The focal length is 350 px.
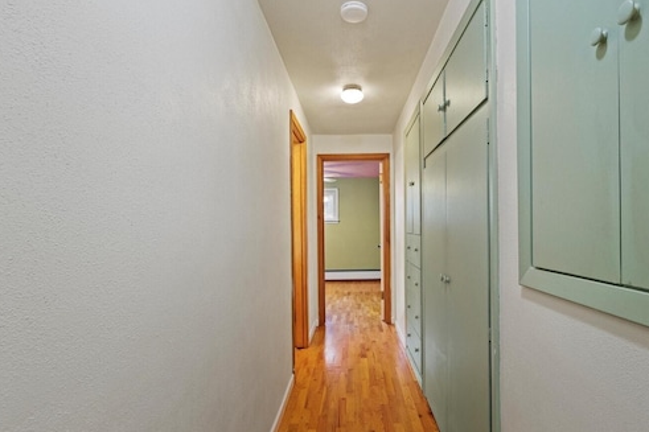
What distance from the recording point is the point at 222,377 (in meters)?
1.24

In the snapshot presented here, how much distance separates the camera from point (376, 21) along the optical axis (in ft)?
6.51

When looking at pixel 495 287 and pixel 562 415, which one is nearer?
pixel 562 415

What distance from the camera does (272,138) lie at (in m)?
2.19

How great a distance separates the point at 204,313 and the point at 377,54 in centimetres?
199

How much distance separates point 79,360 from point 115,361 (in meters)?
0.10

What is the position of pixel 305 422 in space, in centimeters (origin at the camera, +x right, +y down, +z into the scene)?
(-11, 127, 209)

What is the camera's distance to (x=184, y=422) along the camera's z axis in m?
0.96

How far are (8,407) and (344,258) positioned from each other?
757cm

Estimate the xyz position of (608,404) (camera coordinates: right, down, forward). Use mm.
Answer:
(584, 388, 631)

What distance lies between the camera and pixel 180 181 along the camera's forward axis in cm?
100

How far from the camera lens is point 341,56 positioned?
7.87 ft

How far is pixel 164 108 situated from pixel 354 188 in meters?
7.19

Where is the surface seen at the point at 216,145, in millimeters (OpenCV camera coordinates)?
(-361, -234, 1262)

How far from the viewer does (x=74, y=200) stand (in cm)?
62

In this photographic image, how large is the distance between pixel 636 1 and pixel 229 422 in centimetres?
161

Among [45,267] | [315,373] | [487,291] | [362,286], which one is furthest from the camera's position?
[362,286]

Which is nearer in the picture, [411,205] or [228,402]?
[228,402]

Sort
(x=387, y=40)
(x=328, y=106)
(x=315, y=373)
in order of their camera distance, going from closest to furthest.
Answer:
(x=387, y=40) < (x=315, y=373) < (x=328, y=106)

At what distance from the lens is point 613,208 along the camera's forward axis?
2.08 feet

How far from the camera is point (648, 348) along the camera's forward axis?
54 centimetres

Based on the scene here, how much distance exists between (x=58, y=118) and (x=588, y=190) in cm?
99

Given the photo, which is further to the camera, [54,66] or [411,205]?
[411,205]
